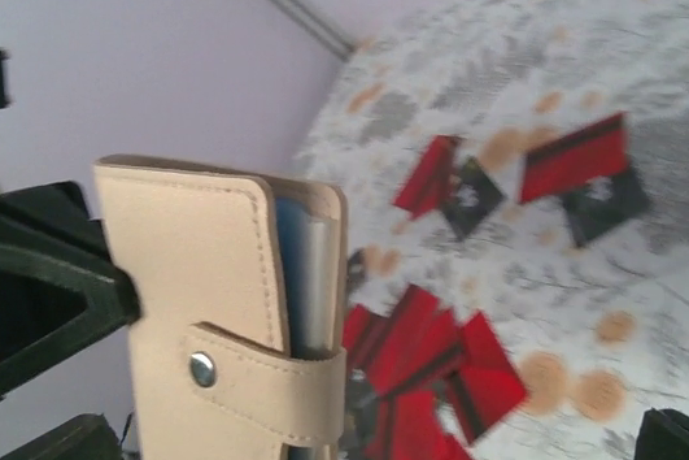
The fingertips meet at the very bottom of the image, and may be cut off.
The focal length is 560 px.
Prompt: how far from the black card @ (x=609, y=202) are the gripper tips right now
Measure in inches. Leave out the unit.
Response: 12.2

Prompt: After going 19 in forward, am I still short of the red VIP card @ (x=585, y=156)?
Response: Nope.

Prompt: Please report the left/right offset of the red VIP card @ (x=585, y=156) from the gripper. Measure in inches.
Response: right by 5.6

